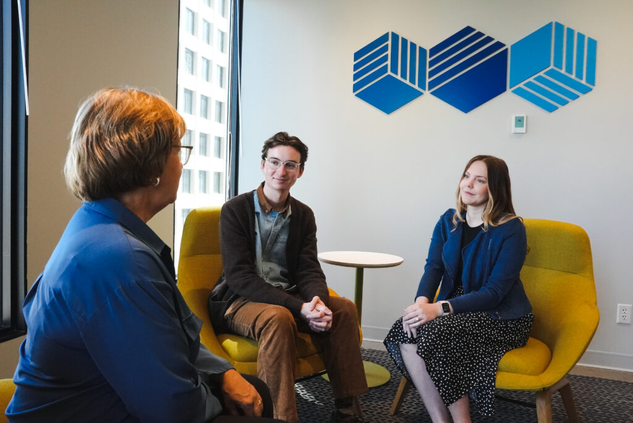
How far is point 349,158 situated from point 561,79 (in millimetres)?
1430

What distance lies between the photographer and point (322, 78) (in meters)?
3.79

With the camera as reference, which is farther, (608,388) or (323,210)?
(323,210)

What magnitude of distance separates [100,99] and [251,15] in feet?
10.3

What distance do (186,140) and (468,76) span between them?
6.19 feet

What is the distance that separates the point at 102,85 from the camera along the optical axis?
2.54 m

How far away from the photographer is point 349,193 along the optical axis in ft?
12.3

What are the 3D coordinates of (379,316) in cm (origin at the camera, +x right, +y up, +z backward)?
(45, -74, -375)

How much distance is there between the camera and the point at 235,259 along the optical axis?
2.33 meters

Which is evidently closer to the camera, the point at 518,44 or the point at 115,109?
the point at 115,109

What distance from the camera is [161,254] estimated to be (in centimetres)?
112

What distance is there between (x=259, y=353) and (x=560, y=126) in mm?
2398

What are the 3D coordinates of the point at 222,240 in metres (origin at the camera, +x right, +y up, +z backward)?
(-0.42, -0.13, -2.38)

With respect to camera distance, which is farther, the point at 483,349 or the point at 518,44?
the point at 518,44

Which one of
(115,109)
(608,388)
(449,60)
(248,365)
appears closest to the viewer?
(115,109)

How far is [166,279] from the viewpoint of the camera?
1.04 meters

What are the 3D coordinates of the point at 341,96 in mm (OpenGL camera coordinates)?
(176, 811, -3752)

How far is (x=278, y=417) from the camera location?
6.66 feet

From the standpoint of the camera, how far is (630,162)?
322 cm

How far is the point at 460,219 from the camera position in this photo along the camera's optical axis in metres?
2.54

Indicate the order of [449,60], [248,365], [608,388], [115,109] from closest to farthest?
[115,109] < [248,365] < [608,388] < [449,60]

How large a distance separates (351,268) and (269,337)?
5.72 ft

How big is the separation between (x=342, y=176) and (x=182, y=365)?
2.87m
